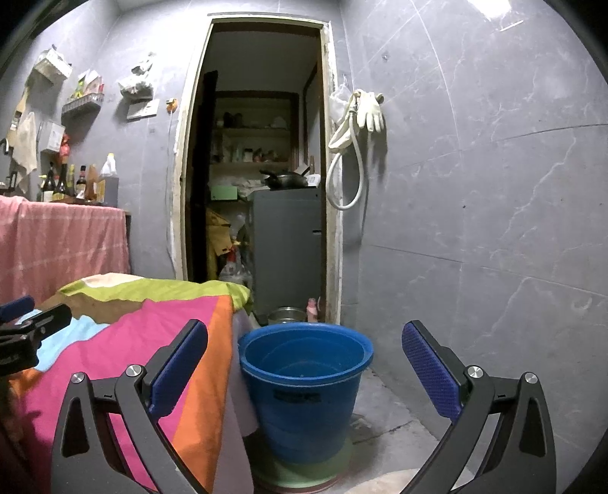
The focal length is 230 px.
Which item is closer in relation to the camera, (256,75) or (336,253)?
(336,253)

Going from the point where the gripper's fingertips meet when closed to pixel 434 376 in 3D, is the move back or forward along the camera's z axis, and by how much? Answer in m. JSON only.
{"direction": "back", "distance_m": 0.055}

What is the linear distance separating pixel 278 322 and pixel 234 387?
0.988 m

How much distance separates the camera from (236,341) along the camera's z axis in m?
0.374

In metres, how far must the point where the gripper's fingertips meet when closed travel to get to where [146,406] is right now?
0.094

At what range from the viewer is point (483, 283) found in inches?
16.98

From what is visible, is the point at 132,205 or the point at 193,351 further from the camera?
the point at 132,205

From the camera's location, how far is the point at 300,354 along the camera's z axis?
555mm

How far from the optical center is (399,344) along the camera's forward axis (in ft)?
2.544

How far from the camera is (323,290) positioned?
3.865ft

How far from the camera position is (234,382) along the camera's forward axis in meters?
0.323

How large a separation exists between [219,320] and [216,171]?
204.4 centimetres

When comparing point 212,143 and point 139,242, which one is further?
point 212,143

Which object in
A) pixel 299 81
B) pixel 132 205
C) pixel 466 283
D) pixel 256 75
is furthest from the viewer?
pixel 299 81

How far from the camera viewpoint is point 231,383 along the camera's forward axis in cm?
31.3

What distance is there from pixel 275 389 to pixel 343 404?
0.133 meters

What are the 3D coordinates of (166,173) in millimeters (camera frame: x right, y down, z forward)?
(-592, -351, 860)

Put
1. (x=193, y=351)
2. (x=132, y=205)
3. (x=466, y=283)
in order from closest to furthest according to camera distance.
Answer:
(x=193, y=351), (x=466, y=283), (x=132, y=205)

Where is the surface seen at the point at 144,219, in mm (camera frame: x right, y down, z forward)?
(-688, -151, 853)

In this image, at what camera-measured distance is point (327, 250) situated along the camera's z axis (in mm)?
1119

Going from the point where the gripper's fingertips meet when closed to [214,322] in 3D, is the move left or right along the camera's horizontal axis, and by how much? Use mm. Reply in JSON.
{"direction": "left", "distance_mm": 137}

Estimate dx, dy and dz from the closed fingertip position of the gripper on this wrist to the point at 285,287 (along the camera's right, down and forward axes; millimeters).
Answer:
(-102, 171, 1291)

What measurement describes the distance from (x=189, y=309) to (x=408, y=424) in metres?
0.801

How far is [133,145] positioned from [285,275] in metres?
1.120

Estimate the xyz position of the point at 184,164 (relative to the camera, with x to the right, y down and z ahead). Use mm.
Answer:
(-527, -399, 904)

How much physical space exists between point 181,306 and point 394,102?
93.6 centimetres

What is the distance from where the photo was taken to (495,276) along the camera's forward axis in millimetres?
395
